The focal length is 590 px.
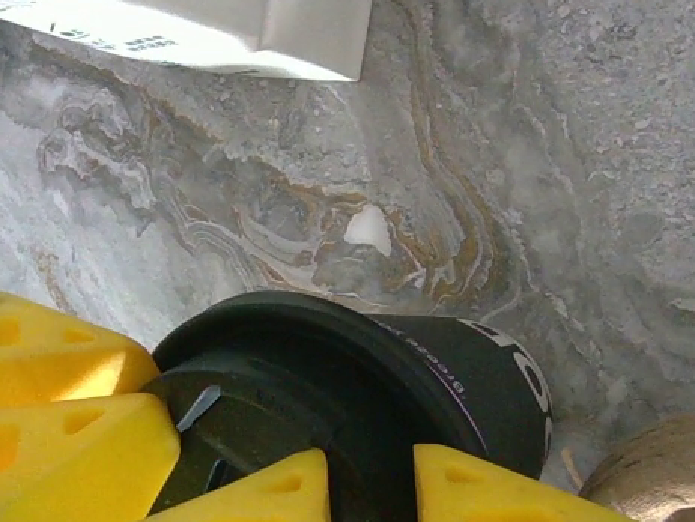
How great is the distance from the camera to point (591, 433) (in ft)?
0.62

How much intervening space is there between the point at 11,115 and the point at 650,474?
382 millimetres

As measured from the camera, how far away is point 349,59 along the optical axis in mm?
221

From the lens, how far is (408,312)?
0.731 feet

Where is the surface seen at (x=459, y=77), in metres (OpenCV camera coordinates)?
(0.040, -0.066, 0.208)

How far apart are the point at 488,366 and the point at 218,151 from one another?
0.573ft

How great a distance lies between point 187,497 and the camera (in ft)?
0.38

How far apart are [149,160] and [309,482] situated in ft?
0.81

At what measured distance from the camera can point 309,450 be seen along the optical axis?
94mm

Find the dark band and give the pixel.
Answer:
(495, 376)

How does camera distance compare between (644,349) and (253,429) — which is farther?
(644,349)

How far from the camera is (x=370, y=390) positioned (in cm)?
10.5

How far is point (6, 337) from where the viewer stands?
0.393 feet

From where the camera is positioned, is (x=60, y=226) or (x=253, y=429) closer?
(x=253, y=429)

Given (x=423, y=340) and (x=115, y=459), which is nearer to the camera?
(x=115, y=459)

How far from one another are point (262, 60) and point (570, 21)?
104 millimetres

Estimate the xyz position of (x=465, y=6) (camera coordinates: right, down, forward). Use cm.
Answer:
(4.2, -9.0, 20.6)

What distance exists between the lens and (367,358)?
10.9 centimetres
